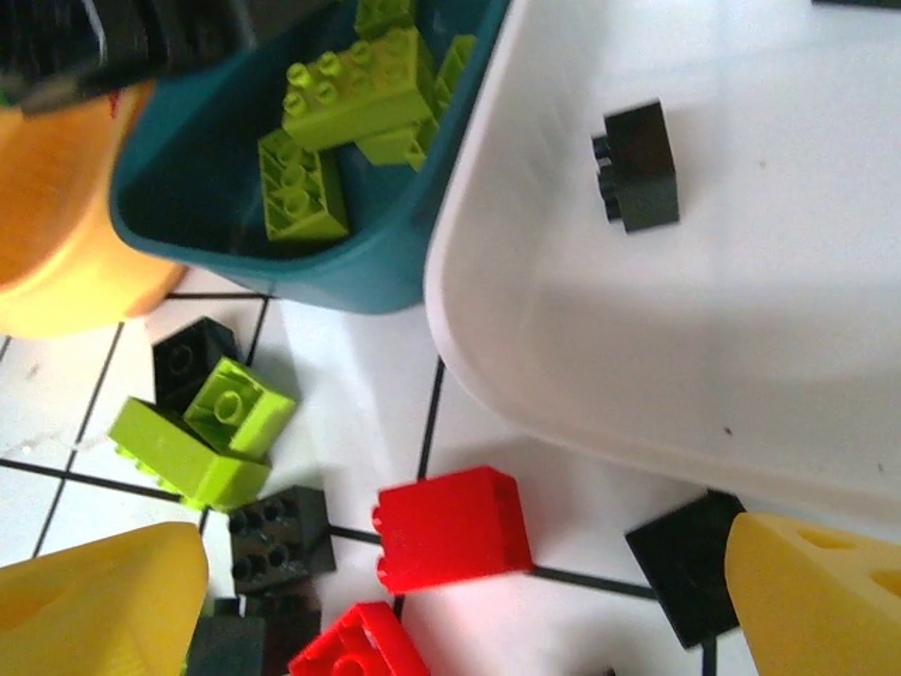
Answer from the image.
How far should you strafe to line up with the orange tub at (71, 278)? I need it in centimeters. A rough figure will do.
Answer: Close to 17cm left.
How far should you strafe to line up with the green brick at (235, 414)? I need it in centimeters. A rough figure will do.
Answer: Close to 9cm left.
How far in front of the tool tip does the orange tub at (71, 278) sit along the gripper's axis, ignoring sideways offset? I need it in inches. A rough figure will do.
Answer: About 7in along the axis.
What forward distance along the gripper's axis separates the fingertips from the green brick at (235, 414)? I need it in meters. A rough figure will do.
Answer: It's 0.12m.
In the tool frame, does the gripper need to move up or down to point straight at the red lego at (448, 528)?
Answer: Shift down.
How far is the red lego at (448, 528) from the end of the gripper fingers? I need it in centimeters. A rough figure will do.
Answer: Around 8cm to the red lego at (448, 528).
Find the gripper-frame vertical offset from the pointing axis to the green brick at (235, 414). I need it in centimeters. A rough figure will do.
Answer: Shift 5cm down.
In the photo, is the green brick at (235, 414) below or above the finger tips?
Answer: In the photo, the green brick at (235, 414) is above the finger tips.
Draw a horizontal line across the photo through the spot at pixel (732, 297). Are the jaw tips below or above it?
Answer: The jaw tips appear below the spot at pixel (732, 297) in the photo.
